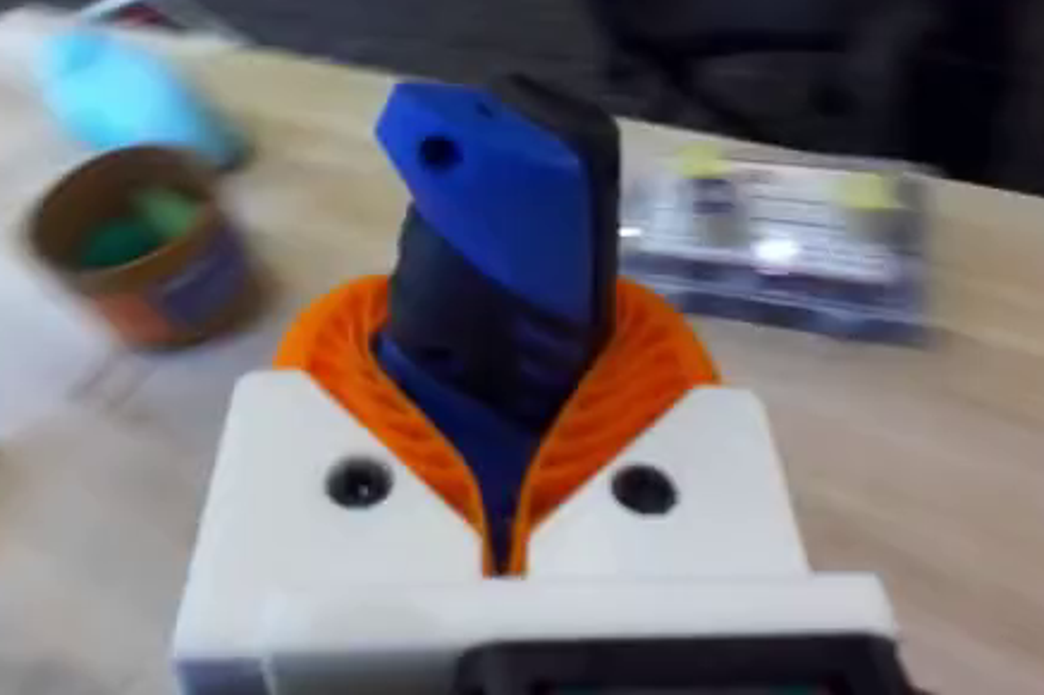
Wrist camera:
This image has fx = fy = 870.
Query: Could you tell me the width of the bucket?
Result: About 15.1 cm
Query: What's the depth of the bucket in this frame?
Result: About 59.5 cm
